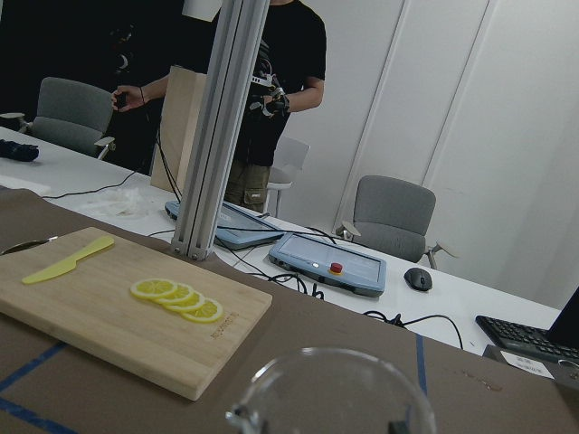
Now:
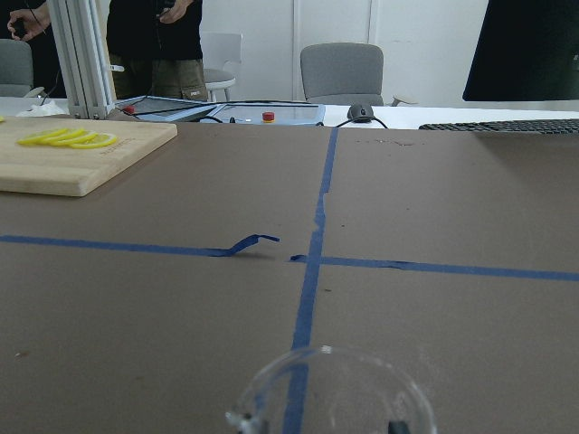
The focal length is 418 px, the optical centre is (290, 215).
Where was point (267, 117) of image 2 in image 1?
[335, 269]
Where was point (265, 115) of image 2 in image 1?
[333, 266]
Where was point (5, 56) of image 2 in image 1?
[90, 102]
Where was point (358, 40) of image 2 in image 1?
[414, 178]
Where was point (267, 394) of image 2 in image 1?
out of view
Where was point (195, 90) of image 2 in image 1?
[257, 193]
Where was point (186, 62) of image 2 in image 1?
[258, 167]
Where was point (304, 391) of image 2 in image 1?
out of view
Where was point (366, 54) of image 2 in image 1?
[420, 196]
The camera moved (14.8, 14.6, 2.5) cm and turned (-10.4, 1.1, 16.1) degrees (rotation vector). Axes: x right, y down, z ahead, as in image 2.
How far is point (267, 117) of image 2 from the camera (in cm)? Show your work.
Same point in image 1: (335, 269)
Lens distortion: small
Corrected for the turn = (335, 269) rotated by (10.4, -1.1, -16.1) degrees = (329, 180)
Disparity in y = 180 - 117 = 63 px
Pixels from centre = 180 - 215 = -35 px
Depth = (focal length · move down - pixels from centre · move ahead) / disparity = (418 · 14.6 - (-35) · 2.5) / 63 = (6102.8 - (-87.5)) / 63 = 6190.3 / 63 = 98.3 cm
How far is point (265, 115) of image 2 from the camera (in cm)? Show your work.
Same point in image 1: (333, 266)
Lens distortion: small
Corrected for the turn = (333, 266) rotated by (10.4, -1.1, -16.1) degrees = (327, 178)
Disparity in y = 178 - 115 = 63 px
Pixels from centre = 178 - 215 = -37 px
Depth = (focal length · move down - pixels from centre · move ahead) / disparity = (418 · 14.6 - (-37) · 2.5) / 63 = (6102.8 - (-92.5)) / 63 = 6195.3 / 63 = 98.3 cm
